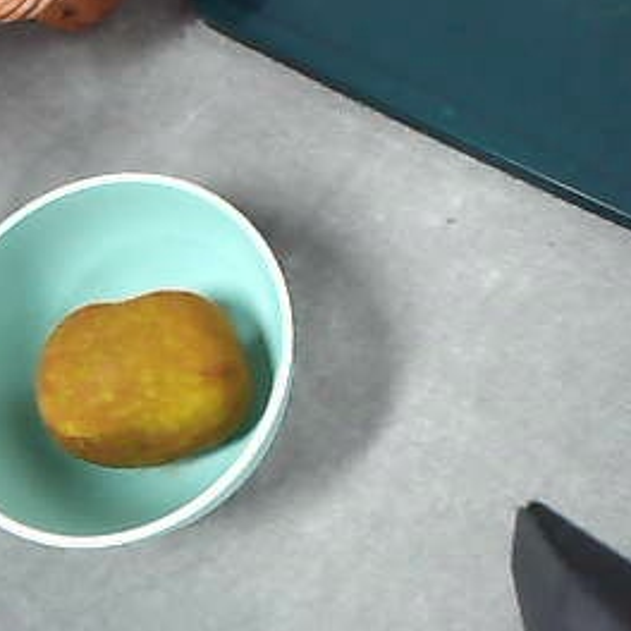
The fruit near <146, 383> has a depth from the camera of 34cm.
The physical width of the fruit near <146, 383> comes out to 7cm.
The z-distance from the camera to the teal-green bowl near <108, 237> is 38cm.
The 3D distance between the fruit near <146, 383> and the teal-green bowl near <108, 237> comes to 6cm.
